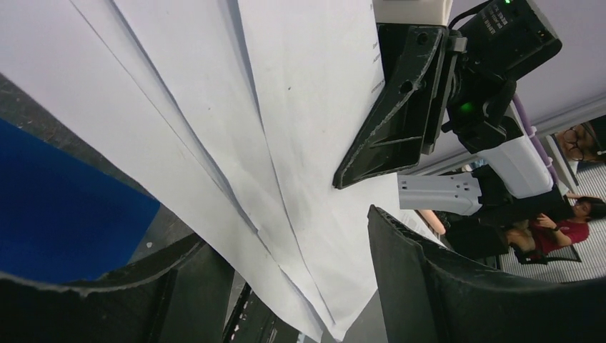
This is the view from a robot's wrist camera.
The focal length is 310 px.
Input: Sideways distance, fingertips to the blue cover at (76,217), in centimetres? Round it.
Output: 26 centimetres to the left
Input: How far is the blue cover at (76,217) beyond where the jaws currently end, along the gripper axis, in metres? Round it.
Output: About 0.10 metres
